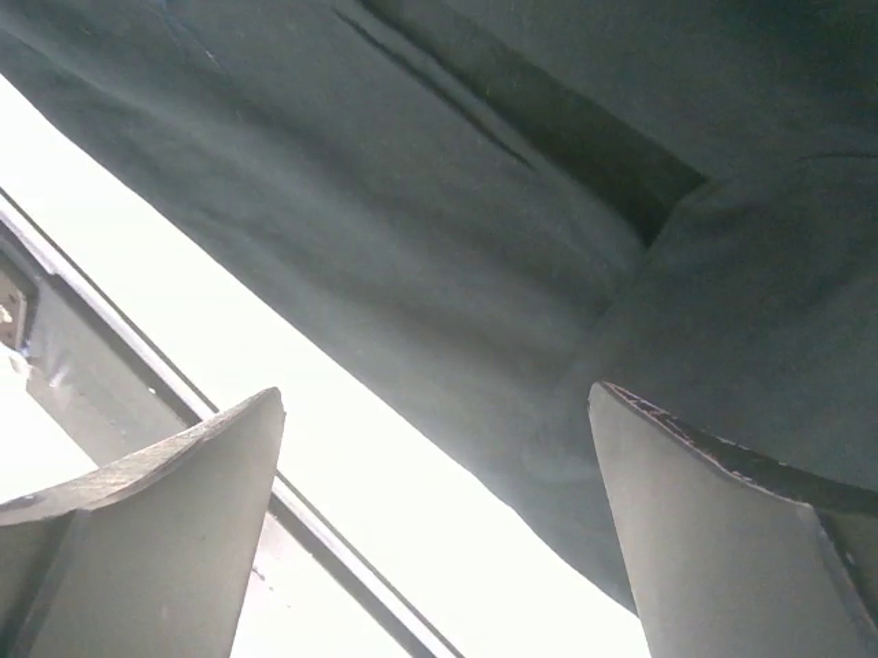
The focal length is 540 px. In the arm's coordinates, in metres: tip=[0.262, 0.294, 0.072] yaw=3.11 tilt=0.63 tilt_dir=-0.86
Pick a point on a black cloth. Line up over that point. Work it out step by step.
Black cloth: pixel (453, 206)
Going straight down, the gripper lands at: (508, 322)
Gap right in the picture: about -0.022 m
Gap up in the picture: about 0.040 m
Picture right, in the arm's axes = (cos(yaw), sin(yaw)) = (cos(3.11), sin(3.11)) = (-1.000, 0.032)
Picture up, in the arm's axes = (-sin(yaw), cos(yaw)) = (-0.032, -1.000)
Move = gap right * picture right + gap up * picture up = -0.022 * (-1.000, 0.032) + 0.040 * (-0.032, -1.000) = (0.021, -0.041) m
Goal = tip + move = (0.262, 0.294) + (0.021, -0.041) = (0.283, 0.253) m
Length of the move = sqrt(0.021^2 + (-0.041)^2) = 0.046 m
Already lined up (within 0.02 m)? 0.046 >= 0.02, so no
